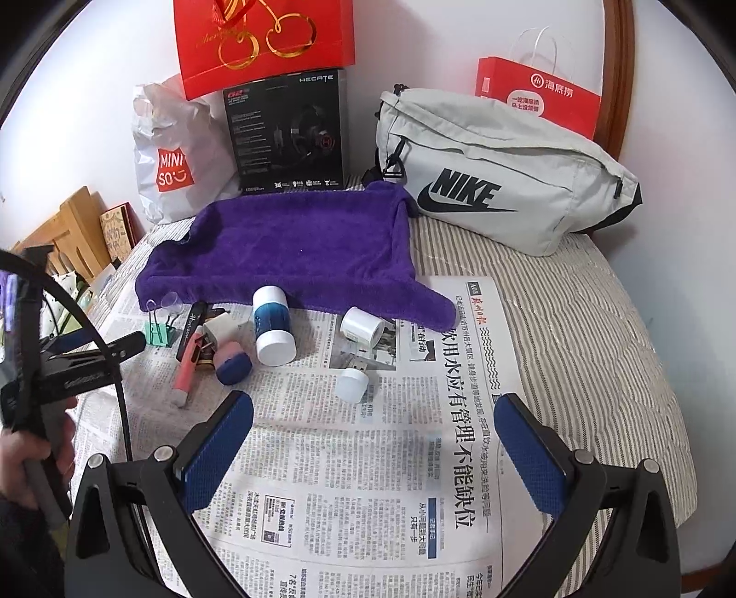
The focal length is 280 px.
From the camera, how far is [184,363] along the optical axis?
0.748 feet

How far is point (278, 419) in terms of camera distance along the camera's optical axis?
212 millimetres

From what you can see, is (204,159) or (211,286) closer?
(211,286)

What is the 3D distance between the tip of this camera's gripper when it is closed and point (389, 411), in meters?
0.098

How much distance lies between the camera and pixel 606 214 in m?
0.290

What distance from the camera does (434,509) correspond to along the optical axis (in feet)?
0.541

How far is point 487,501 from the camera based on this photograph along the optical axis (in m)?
0.165

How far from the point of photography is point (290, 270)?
1.090 ft

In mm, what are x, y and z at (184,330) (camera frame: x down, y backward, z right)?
(20, -266, -213)

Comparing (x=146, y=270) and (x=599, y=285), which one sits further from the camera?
(x=599, y=285)

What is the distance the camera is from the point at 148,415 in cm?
20.1

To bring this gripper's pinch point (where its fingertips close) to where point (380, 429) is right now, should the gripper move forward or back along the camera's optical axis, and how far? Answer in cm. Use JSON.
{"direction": "forward", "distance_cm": 7.5}

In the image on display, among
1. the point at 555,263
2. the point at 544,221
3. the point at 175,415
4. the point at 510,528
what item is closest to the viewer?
the point at 510,528

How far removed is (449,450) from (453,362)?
0.273ft

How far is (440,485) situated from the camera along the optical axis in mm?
177

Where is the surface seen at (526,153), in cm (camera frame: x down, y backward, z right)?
(-21.2, -29.2, 20.3)

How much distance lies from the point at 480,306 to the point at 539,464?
0.232m

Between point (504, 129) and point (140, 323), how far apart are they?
57.8 cm

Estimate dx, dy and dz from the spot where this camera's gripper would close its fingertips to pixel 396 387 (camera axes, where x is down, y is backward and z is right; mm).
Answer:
(27, -105, 18)

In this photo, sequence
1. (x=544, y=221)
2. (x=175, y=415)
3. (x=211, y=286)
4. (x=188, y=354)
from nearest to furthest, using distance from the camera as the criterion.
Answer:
1. (x=175, y=415)
2. (x=188, y=354)
3. (x=211, y=286)
4. (x=544, y=221)

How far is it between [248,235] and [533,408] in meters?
0.431

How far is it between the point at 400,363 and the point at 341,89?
442 millimetres

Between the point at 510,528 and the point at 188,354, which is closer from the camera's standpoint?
the point at 510,528

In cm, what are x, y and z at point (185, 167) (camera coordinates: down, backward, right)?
(-25.1, -36.1, -32.7)

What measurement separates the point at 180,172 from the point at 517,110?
559mm

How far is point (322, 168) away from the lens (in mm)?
460

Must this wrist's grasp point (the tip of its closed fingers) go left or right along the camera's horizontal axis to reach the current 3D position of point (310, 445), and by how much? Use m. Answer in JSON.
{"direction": "left", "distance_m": 0.050}
